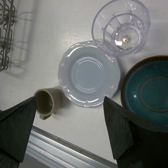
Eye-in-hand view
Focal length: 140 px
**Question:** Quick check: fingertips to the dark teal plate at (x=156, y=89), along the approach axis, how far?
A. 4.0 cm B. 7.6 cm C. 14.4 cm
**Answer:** B. 7.6 cm

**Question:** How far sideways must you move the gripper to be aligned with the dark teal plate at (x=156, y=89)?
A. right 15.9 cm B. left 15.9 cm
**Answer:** A. right 15.9 cm

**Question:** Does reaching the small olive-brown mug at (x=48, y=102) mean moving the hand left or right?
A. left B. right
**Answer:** A. left

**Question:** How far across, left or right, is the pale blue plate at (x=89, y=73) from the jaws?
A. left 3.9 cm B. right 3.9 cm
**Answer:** B. right 3.9 cm

